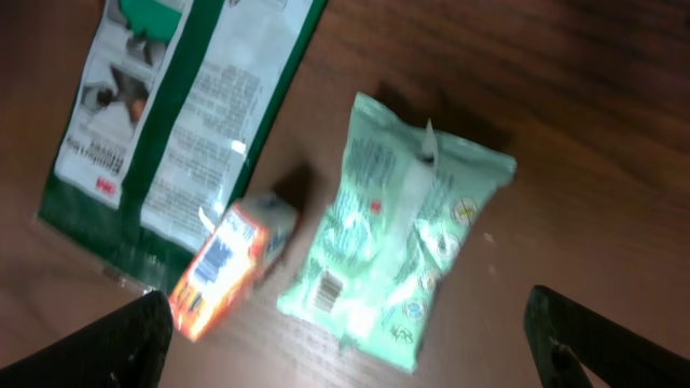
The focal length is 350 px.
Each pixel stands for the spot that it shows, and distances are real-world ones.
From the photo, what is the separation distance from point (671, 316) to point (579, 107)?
0.115 m

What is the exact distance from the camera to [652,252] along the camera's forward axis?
0.175m

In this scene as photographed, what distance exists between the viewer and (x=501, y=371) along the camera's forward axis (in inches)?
7.64

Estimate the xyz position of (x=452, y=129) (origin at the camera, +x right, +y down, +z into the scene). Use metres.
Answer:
(0.061, -0.034, 0.192)

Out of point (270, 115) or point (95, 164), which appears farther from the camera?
point (95, 164)

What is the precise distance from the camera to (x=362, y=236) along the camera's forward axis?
0.183 metres

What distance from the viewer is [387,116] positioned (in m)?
0.178

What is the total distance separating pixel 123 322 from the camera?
0.075 m

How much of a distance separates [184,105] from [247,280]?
0.378 ft

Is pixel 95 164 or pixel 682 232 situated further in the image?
pixel 95 164

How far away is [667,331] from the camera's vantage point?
0.175 m

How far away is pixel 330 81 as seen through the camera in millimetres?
206

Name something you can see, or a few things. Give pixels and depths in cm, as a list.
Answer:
- counter (561,97): 18.0 cm
- pale green packet (399,248): 17.3 cm

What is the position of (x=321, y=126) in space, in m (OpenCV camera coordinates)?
(-0.012, -0.039, 0.208)

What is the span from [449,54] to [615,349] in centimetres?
16.4

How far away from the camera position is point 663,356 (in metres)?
0.061

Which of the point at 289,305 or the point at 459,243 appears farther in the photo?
the point at 289,305

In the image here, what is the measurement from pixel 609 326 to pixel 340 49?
0.182 m
